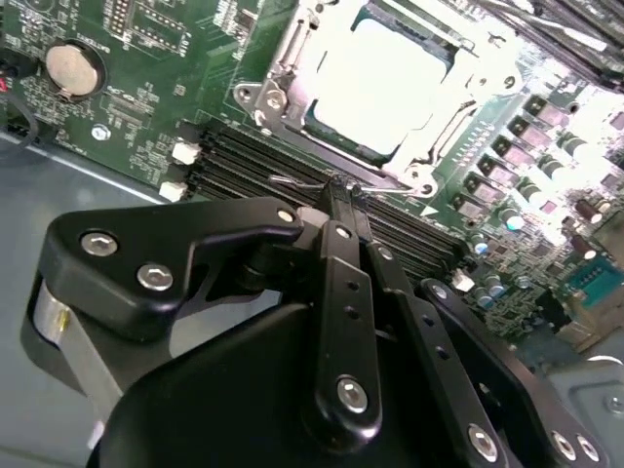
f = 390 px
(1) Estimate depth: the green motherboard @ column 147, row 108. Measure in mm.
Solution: 168 millimeters
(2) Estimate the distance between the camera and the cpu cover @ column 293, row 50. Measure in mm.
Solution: 148 millimeters
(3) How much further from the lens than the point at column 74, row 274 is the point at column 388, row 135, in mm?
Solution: 97 millimeters
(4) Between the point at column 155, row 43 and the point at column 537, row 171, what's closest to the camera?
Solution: The point at column 155, row 43
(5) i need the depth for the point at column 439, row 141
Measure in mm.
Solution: 167 millimeters
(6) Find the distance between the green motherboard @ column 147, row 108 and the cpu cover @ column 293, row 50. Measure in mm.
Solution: 70 millimeters
